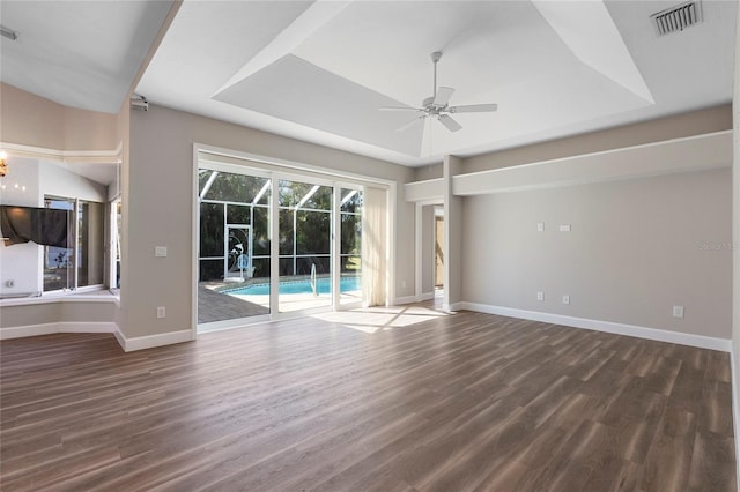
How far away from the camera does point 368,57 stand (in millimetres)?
3889

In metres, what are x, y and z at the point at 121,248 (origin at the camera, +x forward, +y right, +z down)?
(4.35, -3.12, 0.04)

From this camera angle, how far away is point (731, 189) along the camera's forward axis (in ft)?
13.1

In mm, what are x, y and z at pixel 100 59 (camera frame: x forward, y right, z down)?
(3676, -2869, -1984)

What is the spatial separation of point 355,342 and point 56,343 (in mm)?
3666

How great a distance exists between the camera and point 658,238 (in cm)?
455

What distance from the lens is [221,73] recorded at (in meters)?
3.40

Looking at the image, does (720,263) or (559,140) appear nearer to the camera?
(720,263)

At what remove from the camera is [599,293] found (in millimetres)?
5039

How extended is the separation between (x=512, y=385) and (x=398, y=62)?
361 centimetres

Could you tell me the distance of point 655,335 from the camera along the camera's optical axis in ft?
14.9

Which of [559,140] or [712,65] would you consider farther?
[559,140]

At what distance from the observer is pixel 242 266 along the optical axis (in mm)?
5176

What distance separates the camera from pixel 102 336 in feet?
15.0

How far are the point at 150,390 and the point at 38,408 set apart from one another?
2.40 ft

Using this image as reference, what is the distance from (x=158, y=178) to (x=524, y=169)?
5.16 metres

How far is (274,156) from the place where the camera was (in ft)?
17.2

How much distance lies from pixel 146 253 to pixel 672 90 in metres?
6.18

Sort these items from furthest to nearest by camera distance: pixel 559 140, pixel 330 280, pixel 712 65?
pixel 330 280 > pixel 559 140 > pixel 712 65

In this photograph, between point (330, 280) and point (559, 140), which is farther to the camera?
point (330, 280)

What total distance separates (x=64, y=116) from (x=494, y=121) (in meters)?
6.19

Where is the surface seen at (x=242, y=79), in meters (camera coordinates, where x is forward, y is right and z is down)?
(3.88, -1.43, -1.87)

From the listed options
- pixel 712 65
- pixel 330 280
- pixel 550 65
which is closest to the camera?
pixel 712 65
